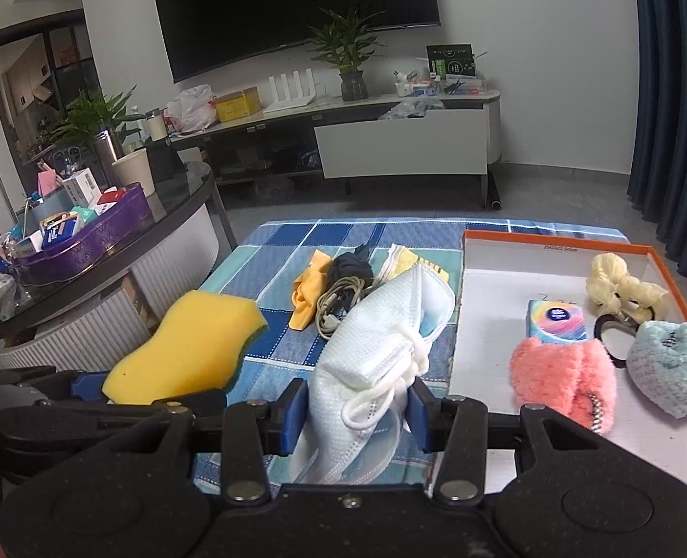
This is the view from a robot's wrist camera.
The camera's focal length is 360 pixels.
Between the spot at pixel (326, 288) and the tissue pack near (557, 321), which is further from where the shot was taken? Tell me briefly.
The spot at pixel (326, 288) lies farther out.
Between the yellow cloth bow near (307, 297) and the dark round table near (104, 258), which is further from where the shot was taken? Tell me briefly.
The dark round table lies farther out.
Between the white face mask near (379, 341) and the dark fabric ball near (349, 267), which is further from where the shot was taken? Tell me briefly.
The dark fabric ball lies farther out.
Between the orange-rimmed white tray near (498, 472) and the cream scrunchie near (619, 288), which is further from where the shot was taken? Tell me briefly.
The cream scrunchie lies farther out.
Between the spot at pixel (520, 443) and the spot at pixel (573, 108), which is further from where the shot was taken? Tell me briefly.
The spot at pixel (573, 108) lies farther out.
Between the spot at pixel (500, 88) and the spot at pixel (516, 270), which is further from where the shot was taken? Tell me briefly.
The spot at pixel (500, 88) lies farther out.
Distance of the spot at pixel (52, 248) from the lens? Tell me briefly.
The spot at pixel (52, 248) sits about 43.8 centimetres away.
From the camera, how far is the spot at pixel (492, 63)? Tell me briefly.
129.1 centimetres, roughly.
